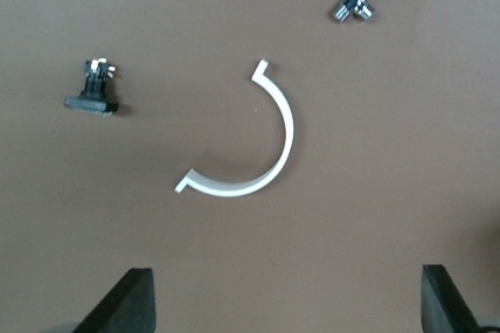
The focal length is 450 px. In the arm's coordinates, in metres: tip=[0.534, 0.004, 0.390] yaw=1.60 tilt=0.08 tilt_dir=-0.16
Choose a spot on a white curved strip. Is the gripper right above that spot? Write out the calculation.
White curved strip: pixel (213, 187)
Spot straight below the gripper: (315, 100)
Gap right in the picture ≈ -0.131 m
Gap up in the picture ≈ -0.106 m
Picture right, in the arm's axes = (cos(yaw), sin(yaw)) = (cos(1.60), sin(1.60)) = (-0.029, 1.000)
Picture up, in the arm's axes = (-sin(yaw), cos(yaw)) = (-1.000, -0.029)
Move = gap right × picture right + gap up × picture up = -0.131 × (-0.029, 1.000) + (-0.106) × (-1.000, -0.029) = (0.110, -0.128) m
Target = tip + move = (0.534, 0.004) + (0.110, -0.128) = (0.644, -0.124) m
Distance to move = √(0.110² + (-0.128)²) = 0.169 m
Lined up (within 0.02 m)? 0.169 ≥ 0.02, so no
